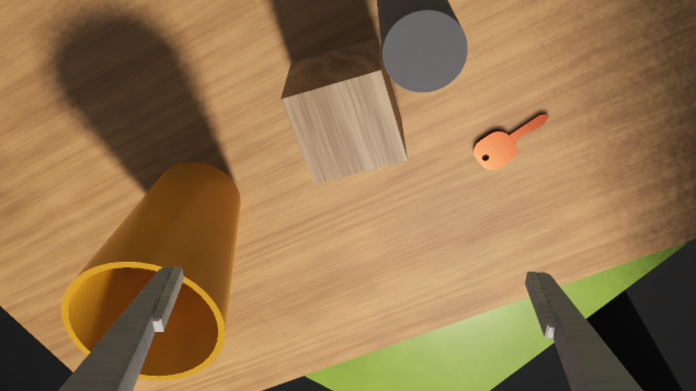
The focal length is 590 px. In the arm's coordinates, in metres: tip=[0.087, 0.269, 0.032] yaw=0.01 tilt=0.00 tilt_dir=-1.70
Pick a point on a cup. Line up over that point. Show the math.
Cup: pixel (157, 239)
Going straight down, the gripper lands at: (355, 101)
Gap right in the image ≈ -0.086 m
Gap up in the image ≈ -0.049 m
Image right, in the arm's axes = (cos(yaw), sin(yaw)) = (cos(0.01), sin(0.01)) = (1.000, 0.010)
Image up, in the arm's axes = (-sin(yaw), cos(yaw)) = (-0.010, 1.000)
Move = gap right × image right + gap up × image up = -0.086 × (1.000, 0.010) + (-0.049) × (-0.010, 1.000) = (-0.086, -0.050) m
Goal = tip + move = (0.087, 0.269) + (-0.086, -0.050) = (0.001, 0.219) m
Distance to move = √((-0.086)² + (-0.050)²) = 0.099 m
Lined up to begin with (within 0.02 m)? 0.099 ≥ 0.02, so no
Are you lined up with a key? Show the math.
Key: pixel (503, 144)
Going straight down, the gripper lands at: (355, 101)
Gap right in the image ≈ 0.081 m
Gap up in the image ≈ -0.043 m
Image right, in the arm's axes = (cos(yaw), sin(yaw)) = (cos(0.01), sin(0.01)) = (1.000, 0.010)
Image up, in the arm's axes = (-sin(yaw), cos(yaw)) = (-0.010, 1.000)
Move = gap right × image right + gap up × image up = 0.081 × (1.000, 0.010) + (-0.043) × (-0.010, 1.000) = (0.081, -0.042) m
Goal = tip + move = (0.087, 0.269) + (0.081, -0.042) = (0.168, 0.227) m
Distance to move = √(0.081² + (-0.042)²) = 0.091 m
Lined up (within 0.02 m)? 0.091 ≥ 0.02, so no
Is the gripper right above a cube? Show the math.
Cube: pixel (344, 112)
Going straight down, the gripper lands at: (355, 101)
Gap right in the image ≈ -0.005 m
Gap up in the image ≈ -0.005 m
Image right, in the arm's axes = (cos(yaw), sin(yaw)) = (cos(0.01), sin(0.01)) = (1.000, 0.010)
Image up, in the arm's axes = (-sin(yaw), cos(yaw)) = (-0.010, 1.000)
Move = gap right × image right + gap up × image up = -0.005 × (1.000, 0.010) + (-0.005) × (-0.010, 1.000) = (-0.005, -0.005) m
Goal = tip + move = (0.087, 0.269) + (-0.005, -0.005) = (0.082, 0.264) m
Distance to move = √((-0.005)² + (-0.005)²) = 0.007 m
Lined up (within 0.02 m)? 0.007 < 0.02, so yes
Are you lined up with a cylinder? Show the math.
Cylinder: pixel (418, 29)
Going straight down, the gripper lands at: (355, 101)
Gap right in the image ≈ 0.021 m
Gap up in the image ≈ 0.045 m
Image right, in the arm's axes = (cos(yaw), sin(yaw)) = (cos(0.01), sin(0.01)) = (1.000, 0.010)
Image up, in the arm's axes = (-sin(yaw), cos(yaw)) = (-0.010, 1.000)
Move = gap right × image right + gap up × image up = 0.021 × (1.000, 0.010) + 0.045 × (-0.010, 1.000) = (0.021, 0.045) m
Goal = tip + move = (0.087, 0.269) + (0.021, 0.045) = (0.108, 0.314) m
Distance to move = √(0.021² + 0.045²) = 0.050 m
Lined up (within 0.02 m)? 0.050 ≥ 0.02, so no
